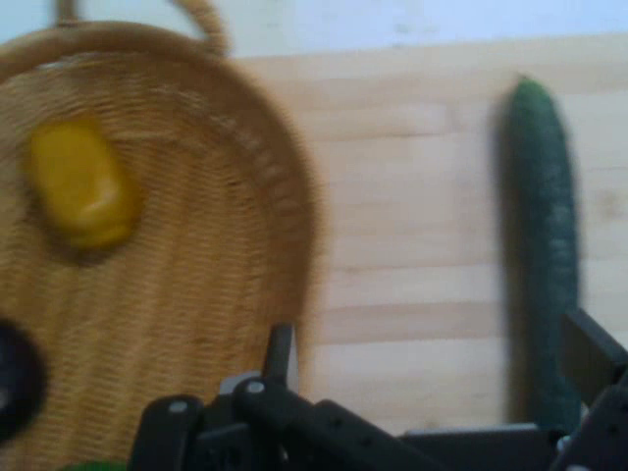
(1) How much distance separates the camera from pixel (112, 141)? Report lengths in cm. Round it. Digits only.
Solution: 41
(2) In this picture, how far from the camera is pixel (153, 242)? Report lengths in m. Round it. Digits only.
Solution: 0.40
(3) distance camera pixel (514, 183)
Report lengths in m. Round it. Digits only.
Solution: 0.40
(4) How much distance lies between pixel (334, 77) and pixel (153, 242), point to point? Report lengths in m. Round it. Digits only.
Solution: 0.17
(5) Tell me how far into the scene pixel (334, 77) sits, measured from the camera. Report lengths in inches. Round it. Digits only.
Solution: 17
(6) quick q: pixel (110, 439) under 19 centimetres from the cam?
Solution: No.
